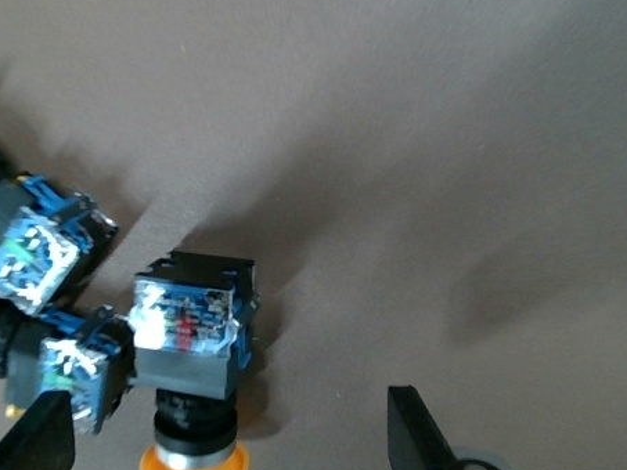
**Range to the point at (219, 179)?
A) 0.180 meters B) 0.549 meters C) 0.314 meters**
A

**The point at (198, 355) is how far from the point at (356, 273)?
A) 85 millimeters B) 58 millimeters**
B

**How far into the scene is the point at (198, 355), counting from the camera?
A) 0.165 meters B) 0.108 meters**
A

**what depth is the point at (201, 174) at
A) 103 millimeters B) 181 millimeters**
B

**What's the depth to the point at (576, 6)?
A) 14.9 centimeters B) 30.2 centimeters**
A

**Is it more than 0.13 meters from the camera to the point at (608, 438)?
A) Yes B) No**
A

